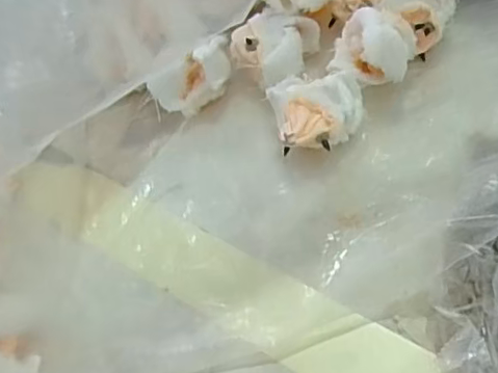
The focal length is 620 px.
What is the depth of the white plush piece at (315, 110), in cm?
38.9
